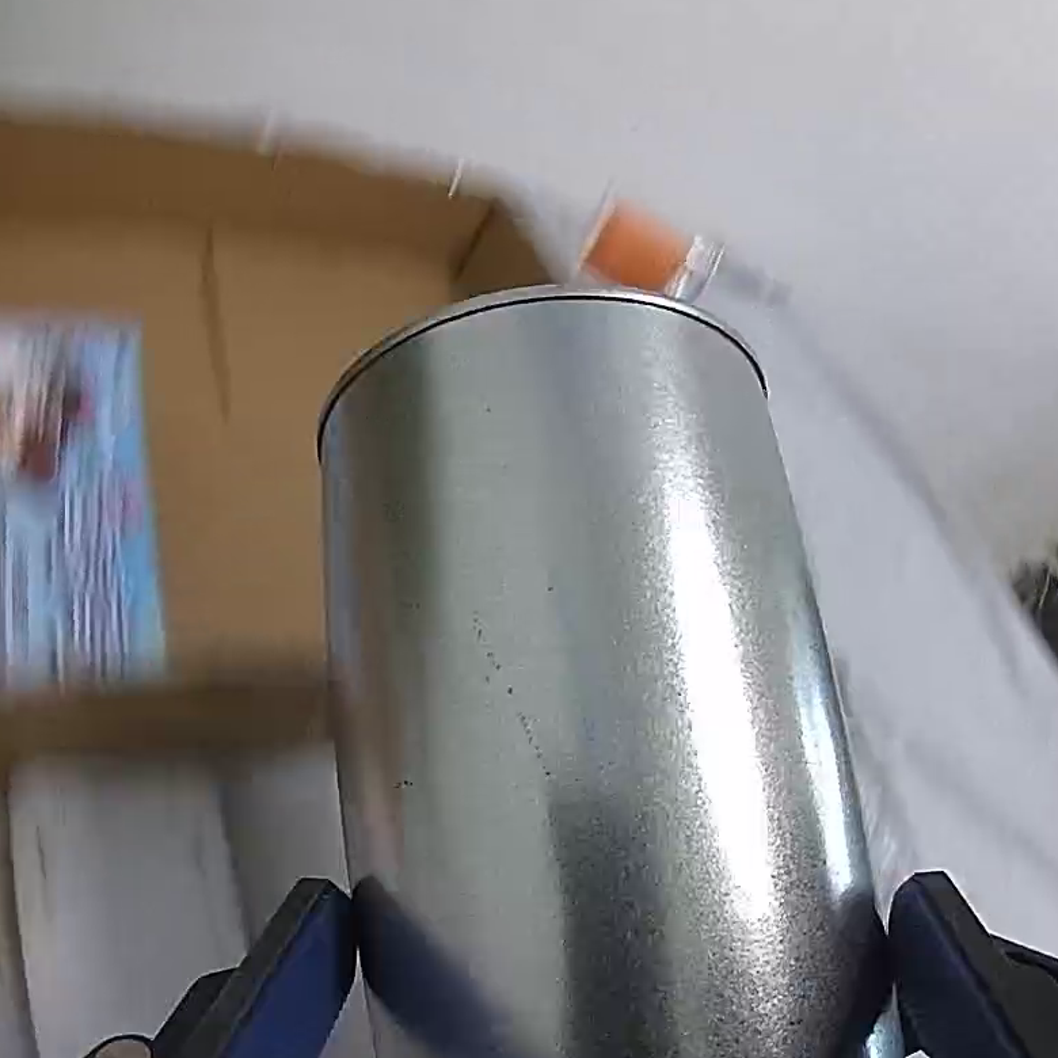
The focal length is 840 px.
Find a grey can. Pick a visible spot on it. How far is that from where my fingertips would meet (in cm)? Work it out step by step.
Where the fingertips would meet: pixel (616, 869), depth ≈ 13.1 cm
Grey can: pixel (617, 916), depth ≈ 9.2 cm
Forward = object depth - fingertip depth = 9.2 - 13.1 = -3.9 cm
Right of the fingertips ≈ 0.0 cm
Down from the fingertips ≈ -0.5 cm
Straight-line distance = √(forward² + right² + down²) = √((-3.9)² + 0.0² + (-0.5)²) = 3.9 cm
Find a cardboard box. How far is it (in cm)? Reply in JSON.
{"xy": [255, 266], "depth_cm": 43.8}
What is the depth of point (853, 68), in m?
0.727
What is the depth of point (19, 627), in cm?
21.4
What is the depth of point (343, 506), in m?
0.121
